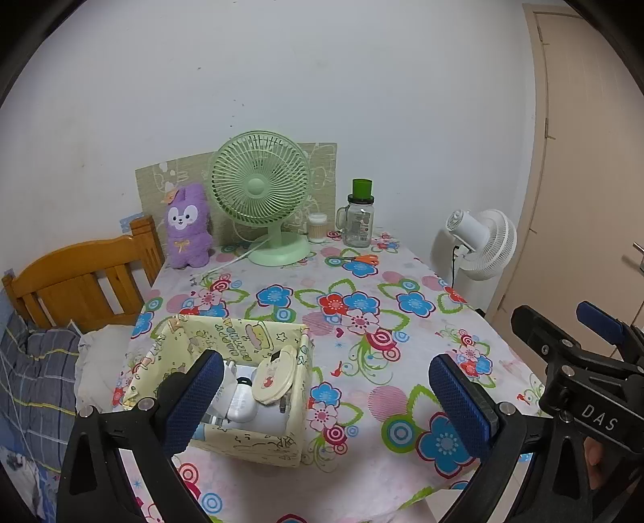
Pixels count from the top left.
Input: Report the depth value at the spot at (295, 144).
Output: About 42.7 centimeters.
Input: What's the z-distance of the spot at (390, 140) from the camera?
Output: About 67.0 centimeters.
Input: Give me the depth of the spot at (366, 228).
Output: About 65.3 centimeters.
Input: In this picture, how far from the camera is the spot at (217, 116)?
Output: About 49.9 centimeters.
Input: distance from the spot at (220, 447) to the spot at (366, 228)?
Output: About 59.9 centimeters.
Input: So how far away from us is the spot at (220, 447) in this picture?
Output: About 18.4 centimeters.
